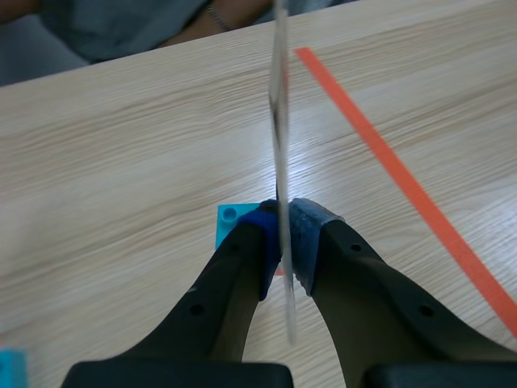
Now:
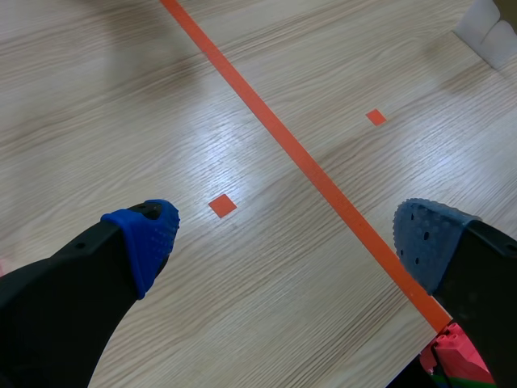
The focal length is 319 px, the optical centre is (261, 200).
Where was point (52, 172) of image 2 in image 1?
[181, 280]
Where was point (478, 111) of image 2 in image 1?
out of view
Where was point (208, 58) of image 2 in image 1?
[364, 140]
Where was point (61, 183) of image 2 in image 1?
hidden
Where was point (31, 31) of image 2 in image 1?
[166, 92]
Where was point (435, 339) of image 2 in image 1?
out of view
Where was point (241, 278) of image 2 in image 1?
out of view
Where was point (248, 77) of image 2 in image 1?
[415, 170]
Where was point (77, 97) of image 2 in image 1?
[213, 178]
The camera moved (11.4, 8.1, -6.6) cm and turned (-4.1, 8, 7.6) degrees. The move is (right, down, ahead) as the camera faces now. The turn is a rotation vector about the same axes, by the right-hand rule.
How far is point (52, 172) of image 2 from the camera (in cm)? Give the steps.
In image 1: (181, 280)
Lens distortion: small
With the camera's turn undone = (181, 280) rotated by (4.1, -8, -7.6) degrees = (144, 272)
Parallax in y = 272 - 172 = 100 px
Pixels from centre = 272 - 200 = 72 px
Depth = (focal length × move down - pixels from centre × move ahead) / parallax = (319 × 8.1 - 72 × (-6.6)) / 100 = (2583.9 - (-475.2)) / 100 = 3059.1 / 100 = 30.6 cm
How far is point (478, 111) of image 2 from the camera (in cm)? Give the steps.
In image 1: out of view, so can't triangulate
Depth ≈ 40.5 cm
